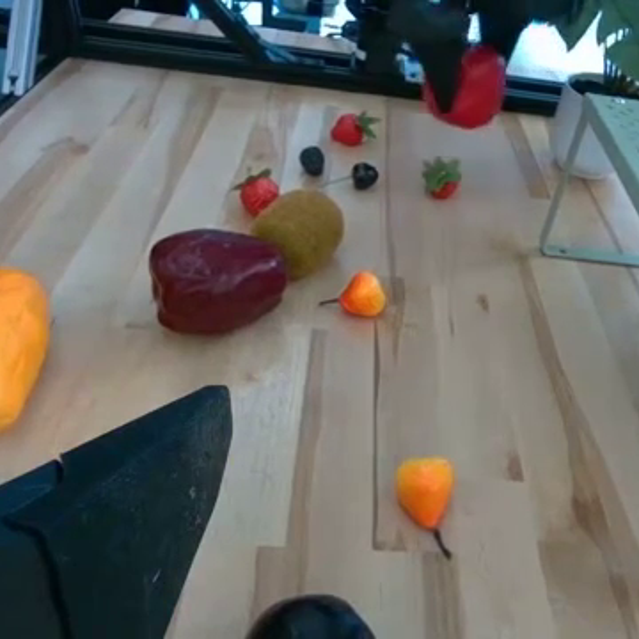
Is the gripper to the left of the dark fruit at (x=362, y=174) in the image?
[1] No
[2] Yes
[1]

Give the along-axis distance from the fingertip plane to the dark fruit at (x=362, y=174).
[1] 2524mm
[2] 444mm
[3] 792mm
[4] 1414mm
[2]

